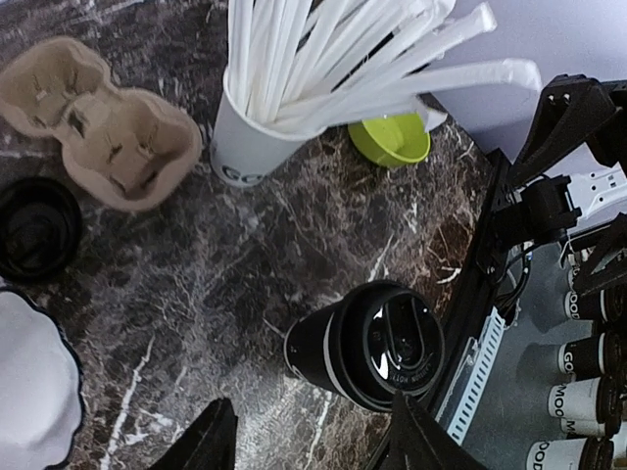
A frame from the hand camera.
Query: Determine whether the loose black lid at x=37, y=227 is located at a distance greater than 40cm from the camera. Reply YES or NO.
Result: NO.
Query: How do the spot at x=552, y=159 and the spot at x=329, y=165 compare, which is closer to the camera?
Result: Going with the spot at x=552, y=159.
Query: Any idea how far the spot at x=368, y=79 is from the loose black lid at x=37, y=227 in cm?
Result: My estimate is 27.5cm.
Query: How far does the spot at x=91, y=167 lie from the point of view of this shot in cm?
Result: About 24.0cm.
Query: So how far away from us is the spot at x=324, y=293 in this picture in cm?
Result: It's 32.5cm away.
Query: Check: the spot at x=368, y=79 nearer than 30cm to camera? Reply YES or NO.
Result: YES.
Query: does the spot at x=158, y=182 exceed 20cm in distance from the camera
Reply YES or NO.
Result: YES.
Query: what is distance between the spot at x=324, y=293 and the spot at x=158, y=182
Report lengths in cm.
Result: My estimate is 18.4cm.
